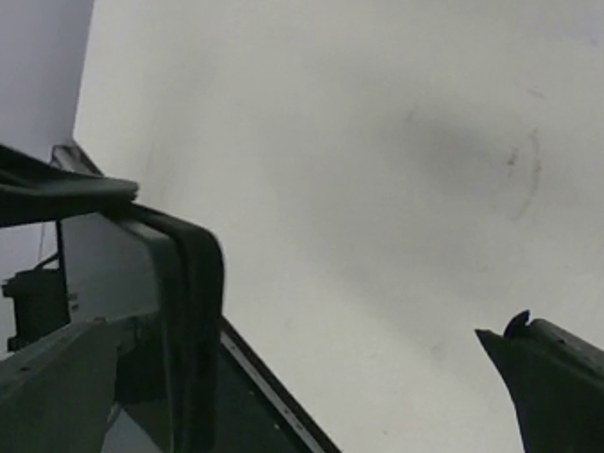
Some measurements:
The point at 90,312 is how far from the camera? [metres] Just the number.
0.285
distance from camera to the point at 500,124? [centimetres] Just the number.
36.8
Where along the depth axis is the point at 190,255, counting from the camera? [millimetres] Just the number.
206
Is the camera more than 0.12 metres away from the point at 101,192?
yes
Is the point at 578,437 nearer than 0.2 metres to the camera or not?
yes
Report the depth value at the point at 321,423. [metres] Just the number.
0.491
